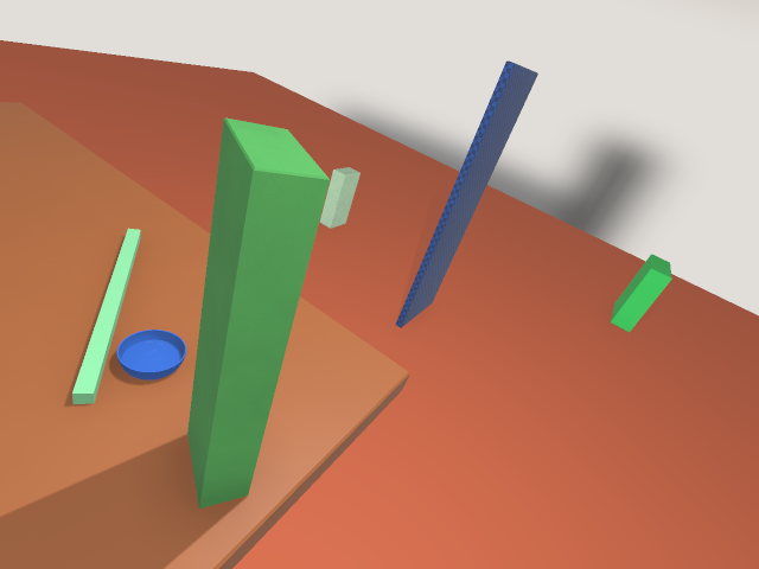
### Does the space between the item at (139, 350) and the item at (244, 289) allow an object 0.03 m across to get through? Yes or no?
Yes.

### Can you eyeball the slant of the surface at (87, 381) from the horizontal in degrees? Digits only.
0

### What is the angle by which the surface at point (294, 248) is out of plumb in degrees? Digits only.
0

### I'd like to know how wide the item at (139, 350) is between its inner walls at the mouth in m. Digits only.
0.05

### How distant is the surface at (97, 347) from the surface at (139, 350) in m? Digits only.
0.03

